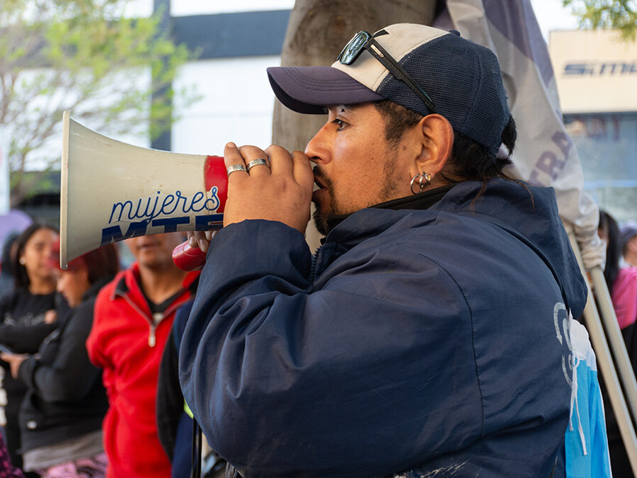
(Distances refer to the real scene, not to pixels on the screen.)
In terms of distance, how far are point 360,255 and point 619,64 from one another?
1664 centimetres

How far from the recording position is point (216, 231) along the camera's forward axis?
5.53 ft

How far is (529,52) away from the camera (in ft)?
8.32

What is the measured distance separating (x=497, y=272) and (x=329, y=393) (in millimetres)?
375

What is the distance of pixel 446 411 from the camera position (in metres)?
1.20

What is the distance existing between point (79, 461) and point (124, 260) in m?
14.8

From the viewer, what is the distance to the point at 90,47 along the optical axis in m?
12.7

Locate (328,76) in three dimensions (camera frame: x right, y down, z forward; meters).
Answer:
(0.02, -0.37, 1.61)

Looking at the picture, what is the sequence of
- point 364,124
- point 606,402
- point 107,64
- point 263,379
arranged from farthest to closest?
point 107,64, point 606,402, point 364,124, point 263,379

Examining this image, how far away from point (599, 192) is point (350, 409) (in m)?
16.8

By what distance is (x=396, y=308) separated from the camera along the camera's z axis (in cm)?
119

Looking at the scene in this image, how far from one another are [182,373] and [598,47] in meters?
16.7

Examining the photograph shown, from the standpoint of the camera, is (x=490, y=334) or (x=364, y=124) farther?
(x=364, y=124)

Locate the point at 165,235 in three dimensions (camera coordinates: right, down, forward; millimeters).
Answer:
(-782, -18, 3620)

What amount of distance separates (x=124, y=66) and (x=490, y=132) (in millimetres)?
15265

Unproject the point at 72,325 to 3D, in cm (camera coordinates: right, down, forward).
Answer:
(-134, 47, 384)

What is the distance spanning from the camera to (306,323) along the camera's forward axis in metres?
1.22

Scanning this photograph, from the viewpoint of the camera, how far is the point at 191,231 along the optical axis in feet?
5.45

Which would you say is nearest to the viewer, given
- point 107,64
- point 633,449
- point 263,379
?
point 263,379

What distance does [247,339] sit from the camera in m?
1.20

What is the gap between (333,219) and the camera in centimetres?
161

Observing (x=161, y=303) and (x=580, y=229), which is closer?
(x=580, y=229)

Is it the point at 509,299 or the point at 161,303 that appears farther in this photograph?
the point at 161,303
